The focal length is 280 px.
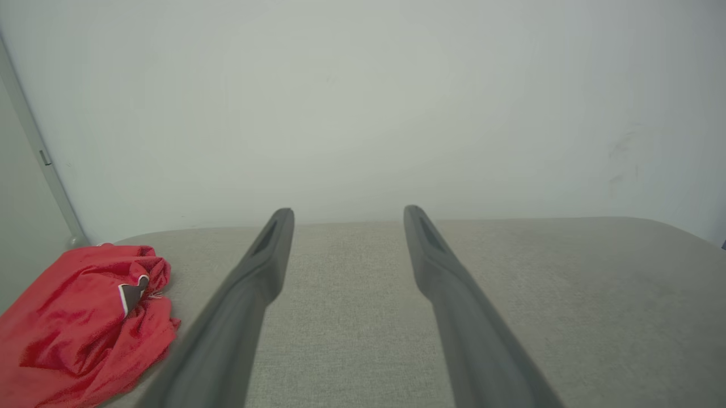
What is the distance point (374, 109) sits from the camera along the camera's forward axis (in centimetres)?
60.2

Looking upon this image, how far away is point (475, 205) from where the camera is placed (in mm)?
707

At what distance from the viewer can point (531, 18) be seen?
54.8 centimetres

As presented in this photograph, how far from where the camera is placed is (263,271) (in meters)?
0.08

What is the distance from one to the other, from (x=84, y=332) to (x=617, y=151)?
1024 millimetres

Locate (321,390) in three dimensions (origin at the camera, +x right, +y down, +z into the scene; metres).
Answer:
(-0.034, 0.166, 0.232)

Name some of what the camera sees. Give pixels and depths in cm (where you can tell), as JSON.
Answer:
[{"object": "grey vertical strip", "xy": [33, 147]}, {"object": "garment", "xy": [85, 329], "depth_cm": 24.1}]

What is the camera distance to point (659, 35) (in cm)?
57.0

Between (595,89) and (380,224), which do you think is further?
(595,89)

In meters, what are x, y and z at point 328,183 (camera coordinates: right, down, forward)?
(-0.080, -0.029, 0.661)

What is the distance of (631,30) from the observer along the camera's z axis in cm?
56.4

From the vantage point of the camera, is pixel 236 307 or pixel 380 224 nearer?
pixel 236 307

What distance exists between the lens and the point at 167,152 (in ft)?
2.01

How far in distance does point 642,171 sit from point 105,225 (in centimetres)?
140.0

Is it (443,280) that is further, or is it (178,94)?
(178,94)

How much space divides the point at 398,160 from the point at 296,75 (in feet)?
0.94

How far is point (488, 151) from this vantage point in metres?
0.65

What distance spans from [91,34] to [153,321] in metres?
0.60
